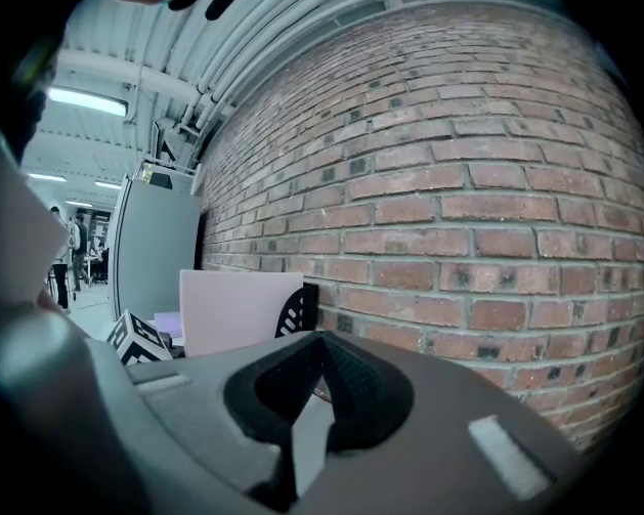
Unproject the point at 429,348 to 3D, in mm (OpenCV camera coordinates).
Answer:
(189, 162, 217)

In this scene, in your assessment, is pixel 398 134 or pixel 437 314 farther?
pixel 398 134

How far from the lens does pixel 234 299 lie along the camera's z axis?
0.242m

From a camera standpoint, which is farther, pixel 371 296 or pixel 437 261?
pixel 371 296

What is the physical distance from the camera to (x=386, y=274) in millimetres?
275

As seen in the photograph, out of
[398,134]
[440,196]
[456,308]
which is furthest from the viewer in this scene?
[398,134]

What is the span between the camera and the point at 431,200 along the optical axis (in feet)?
0.761

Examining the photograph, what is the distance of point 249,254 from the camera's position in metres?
0.553

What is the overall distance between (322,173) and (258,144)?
49.4 centimetres

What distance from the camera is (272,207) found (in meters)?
0.484

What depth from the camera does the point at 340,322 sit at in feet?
1.058

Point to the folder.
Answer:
(234, 307)

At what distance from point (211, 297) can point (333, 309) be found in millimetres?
242

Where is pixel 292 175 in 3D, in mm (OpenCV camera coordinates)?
(-93, -256, 444)

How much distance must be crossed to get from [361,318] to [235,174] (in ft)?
2.957

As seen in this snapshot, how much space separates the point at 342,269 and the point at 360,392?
0.882 ft

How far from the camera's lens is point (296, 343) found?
91mm

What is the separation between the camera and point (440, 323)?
8.38 inches
